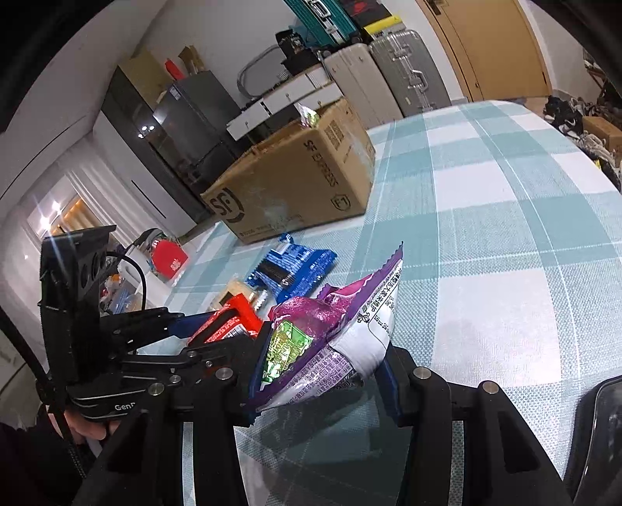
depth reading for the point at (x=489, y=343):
98 millimeters
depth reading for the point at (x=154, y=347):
306 millimeters
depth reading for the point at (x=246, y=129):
1619 millimeters
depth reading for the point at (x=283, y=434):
123 millimeters
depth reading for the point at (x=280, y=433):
125 millimeters
